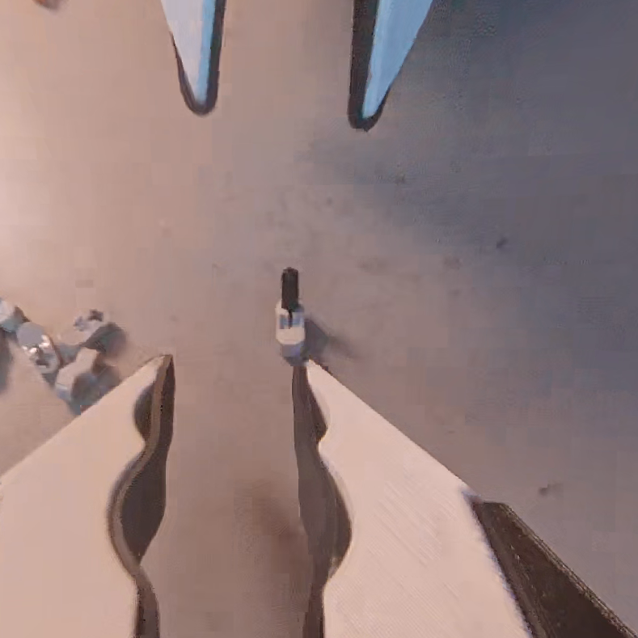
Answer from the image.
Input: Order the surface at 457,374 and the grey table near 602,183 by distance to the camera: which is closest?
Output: the surface at 457,374
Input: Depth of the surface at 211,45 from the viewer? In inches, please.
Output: about 5.6 inches
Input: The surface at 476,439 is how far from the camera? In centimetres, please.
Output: about 17.2 centimetres
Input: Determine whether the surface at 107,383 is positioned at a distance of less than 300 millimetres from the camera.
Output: yes
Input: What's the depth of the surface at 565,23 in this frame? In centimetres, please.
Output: about 24.2 centimetres
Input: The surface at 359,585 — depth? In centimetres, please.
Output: about 7.8 centimetres
